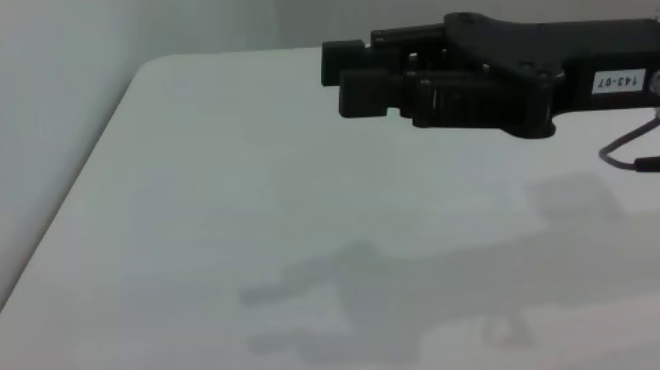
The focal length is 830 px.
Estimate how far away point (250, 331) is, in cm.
42.7
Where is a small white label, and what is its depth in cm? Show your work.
Pixel: (615, 79)
Opposite edges: (594, 83), (644, 79)
Size in the image = sqrt((644 - 594)^2 + (83 - 79)^2) = 50 px
True size: about 2.0 cm
Depth = focal length * true size / size in the image = 830 * 2.0 / 50 = 33.2 cm
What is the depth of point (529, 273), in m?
0.431
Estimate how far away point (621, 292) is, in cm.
41.2
